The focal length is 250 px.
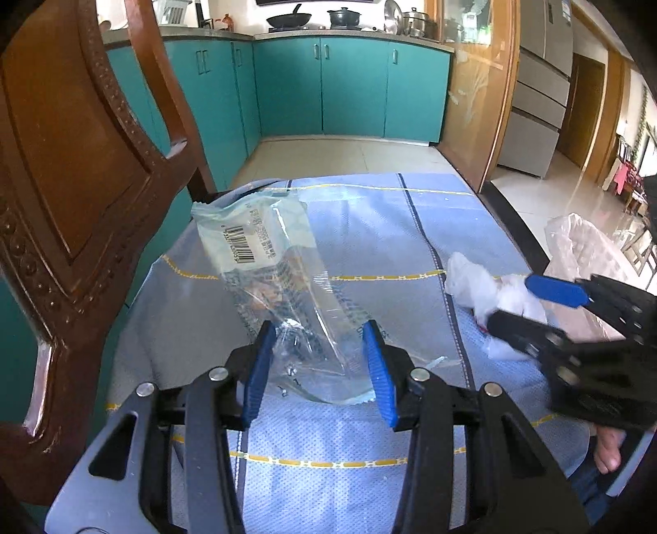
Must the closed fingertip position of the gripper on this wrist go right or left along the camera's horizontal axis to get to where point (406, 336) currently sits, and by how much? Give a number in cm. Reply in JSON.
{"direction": "right", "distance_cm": 6.9}

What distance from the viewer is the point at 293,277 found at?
0.471 ft

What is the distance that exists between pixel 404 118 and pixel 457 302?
168.0 centimetres

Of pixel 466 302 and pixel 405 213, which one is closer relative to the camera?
pixel 466 302

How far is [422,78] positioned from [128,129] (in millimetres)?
1728

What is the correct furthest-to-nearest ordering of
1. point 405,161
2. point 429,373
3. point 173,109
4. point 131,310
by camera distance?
point 405,161 → point 173,109 → point 131,310 → point 429,373

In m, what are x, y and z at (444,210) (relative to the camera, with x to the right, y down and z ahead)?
(0.163, -0.071, 0.294)

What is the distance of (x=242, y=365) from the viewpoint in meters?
0.081

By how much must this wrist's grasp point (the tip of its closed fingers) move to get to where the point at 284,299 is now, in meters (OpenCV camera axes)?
(-0.018, -0.015, 0.007)

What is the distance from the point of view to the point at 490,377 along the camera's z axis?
0.492 feet

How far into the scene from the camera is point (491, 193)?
1.152m

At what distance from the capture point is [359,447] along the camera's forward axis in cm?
13.1

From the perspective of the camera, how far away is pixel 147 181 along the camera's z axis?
188 millimetres

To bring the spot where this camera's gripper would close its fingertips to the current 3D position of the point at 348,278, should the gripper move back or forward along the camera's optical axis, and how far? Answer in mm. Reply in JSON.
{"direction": "forward", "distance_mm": 98}

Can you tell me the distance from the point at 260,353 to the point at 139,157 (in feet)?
0.698

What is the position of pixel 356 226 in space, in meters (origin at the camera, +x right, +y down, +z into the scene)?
(0.043, -0.043, 0.279)

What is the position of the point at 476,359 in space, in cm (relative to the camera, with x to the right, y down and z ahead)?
(12.6, 7.6, 16.3)

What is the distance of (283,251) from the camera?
15.1 cm

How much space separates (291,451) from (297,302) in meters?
0.101

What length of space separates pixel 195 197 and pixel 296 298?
26.3 centimetres

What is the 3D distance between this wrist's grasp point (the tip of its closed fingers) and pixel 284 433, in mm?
81

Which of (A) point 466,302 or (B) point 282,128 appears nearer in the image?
(A) point 466,302

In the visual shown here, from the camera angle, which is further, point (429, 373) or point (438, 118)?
point (438, 118)

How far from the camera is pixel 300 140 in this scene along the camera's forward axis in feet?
5.152

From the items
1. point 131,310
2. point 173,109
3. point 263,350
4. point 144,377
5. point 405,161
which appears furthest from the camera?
point 405,161

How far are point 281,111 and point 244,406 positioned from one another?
173.5 cm

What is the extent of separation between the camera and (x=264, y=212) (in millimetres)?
163
